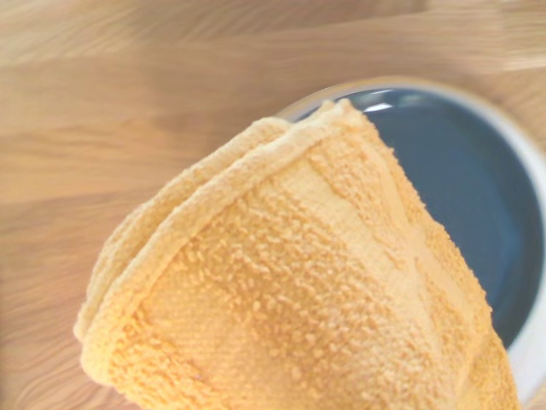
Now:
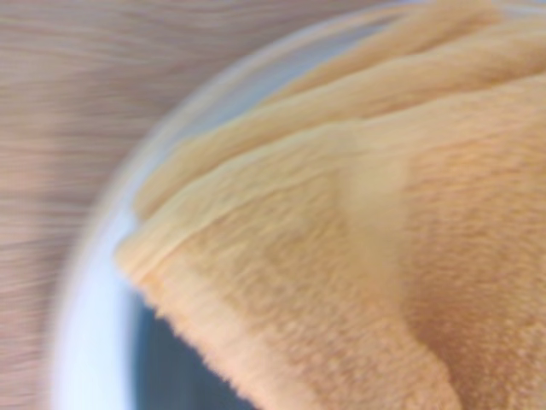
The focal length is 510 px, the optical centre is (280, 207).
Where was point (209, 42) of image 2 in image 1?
[287, 96]
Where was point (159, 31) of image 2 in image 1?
[266, 91]
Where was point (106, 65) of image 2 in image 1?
[243, 105]
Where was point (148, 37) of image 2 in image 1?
[262, 94]
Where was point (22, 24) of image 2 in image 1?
[209, 87]
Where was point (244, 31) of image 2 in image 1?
[302, 92]
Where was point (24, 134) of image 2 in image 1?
[205, 132]
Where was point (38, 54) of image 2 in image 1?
[215, 99]
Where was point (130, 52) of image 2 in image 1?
[253, 100]
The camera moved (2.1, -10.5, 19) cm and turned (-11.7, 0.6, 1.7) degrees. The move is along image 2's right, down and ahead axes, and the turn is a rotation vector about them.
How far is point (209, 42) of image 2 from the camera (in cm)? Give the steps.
Same point in image 1: (287, 96)
Lens distortion: small
Without the rotation = (287, 96) rotated by (11.7, -0.6, -1.7) degrees = (277, -20)
Parallax in x = 277 - 209 = 68 px
Pixels from centre = 277 - 280 = -3 px
Depth = (focal length × move right - pixels from centre × move ahead) / parallax = (510 × 2.1 - (-3) × 19) / 68 = (1071 - (-57)) / 68 = 1128 / 68 = 16.6 cm
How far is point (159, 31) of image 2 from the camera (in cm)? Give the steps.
Same point in image 1: (266, 91)
Lens distortion: small
Without the rotation = (266, 91) rotated by (11.7, -0.6, -1.7) degrees = (254, -25)
Parallax in x = 254 - 159 = 95 px
Pixels from centre = 254 - 280 = -26 px
Depth = (focal length × move right - pixels from centre × move ahead) / parallax = (510 × 2.1 - (-26) × 19) / 95 = (1071 - (-494)) / 95 = 1565 / 95 = 16.5 cm
